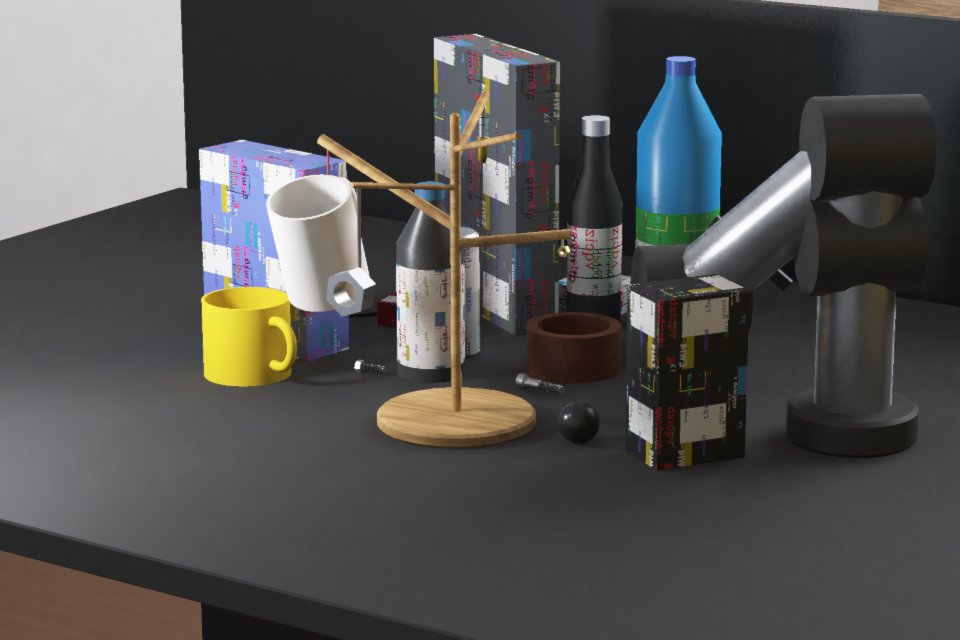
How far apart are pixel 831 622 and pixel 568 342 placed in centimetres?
66.0

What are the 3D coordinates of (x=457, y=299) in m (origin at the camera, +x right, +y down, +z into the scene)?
(-0.022, -0.020, 2.437)

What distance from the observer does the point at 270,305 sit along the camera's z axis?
8.714ft

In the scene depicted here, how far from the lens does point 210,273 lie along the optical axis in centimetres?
275.3

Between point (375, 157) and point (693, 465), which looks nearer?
point (693, 465)

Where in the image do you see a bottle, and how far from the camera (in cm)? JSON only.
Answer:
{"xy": [595, 228], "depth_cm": 275.6}

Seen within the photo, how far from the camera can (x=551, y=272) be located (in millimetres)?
2770

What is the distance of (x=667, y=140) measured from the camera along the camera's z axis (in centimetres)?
263.0

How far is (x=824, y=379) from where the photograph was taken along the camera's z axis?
94.32 inches

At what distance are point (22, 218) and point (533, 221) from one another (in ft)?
8.096

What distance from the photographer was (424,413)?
2463 millimetres

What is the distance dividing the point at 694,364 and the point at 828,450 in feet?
0.525

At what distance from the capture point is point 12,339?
108.70 inches

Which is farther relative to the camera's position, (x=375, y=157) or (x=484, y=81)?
(x=375, y=157)

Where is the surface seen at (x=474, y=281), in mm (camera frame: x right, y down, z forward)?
(-6, -40, 2666)

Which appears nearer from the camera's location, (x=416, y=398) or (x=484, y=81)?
(x=416, y=398)

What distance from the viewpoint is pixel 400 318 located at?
2605 mm

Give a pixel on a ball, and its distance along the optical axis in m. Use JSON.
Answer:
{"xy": [578, 422], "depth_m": 2.396}

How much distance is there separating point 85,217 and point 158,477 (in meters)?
1.038
